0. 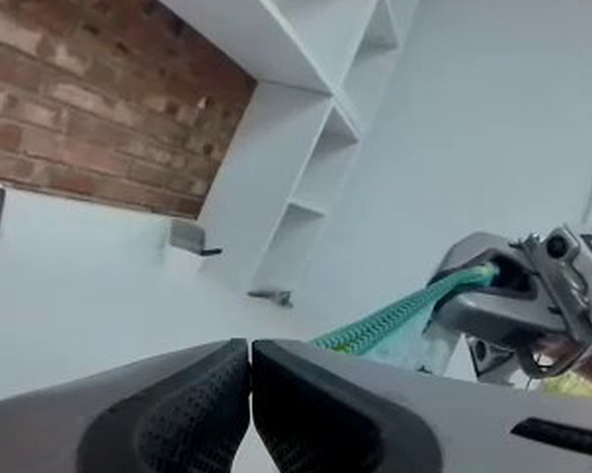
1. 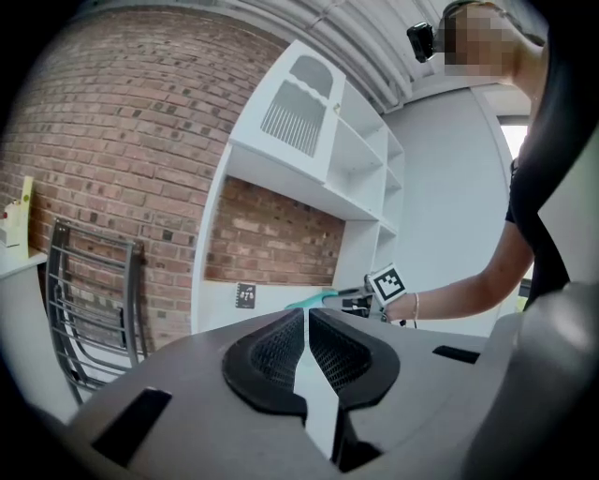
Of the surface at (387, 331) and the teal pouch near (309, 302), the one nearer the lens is the surface at (387, 331).
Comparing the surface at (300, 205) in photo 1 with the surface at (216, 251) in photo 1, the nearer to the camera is the surface at (216, 251) in photo 1.
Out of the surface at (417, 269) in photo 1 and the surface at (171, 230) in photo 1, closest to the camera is the surface at (171, 230) in photo 1.
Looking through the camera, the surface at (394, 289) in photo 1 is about 0.250 m away.
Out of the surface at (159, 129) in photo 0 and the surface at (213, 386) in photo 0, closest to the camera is the surface at (213, 386) in photo 0.
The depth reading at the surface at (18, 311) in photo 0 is 0.272 m.
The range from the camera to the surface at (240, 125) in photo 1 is 0.274 m.
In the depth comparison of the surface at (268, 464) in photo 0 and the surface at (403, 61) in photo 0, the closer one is the surface at (268, 464) in photo 0.
